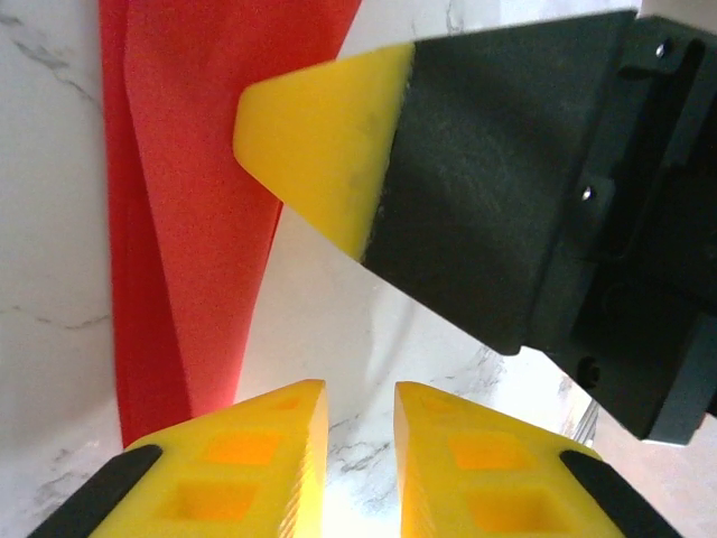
I'd like to know which is nearer the camera: the spot at (603, 189) or the spot at (359, 363). Answer: Going with the spot at (603, 189).
What's the distance from my viewpoint to the spot at (204, 224)? Answer: Roughly 10 cm from the viewpoint.
Tell me if the spot at (56, 309) is nearer to the camera than 18 cm. Answer: yes
Give me the depth of the spot at (217, 417). Answer: Roughly 7 cm from the viewpoint.
How far back from the lens is the spot at (343, 170)? Answer: That's 7 cm.
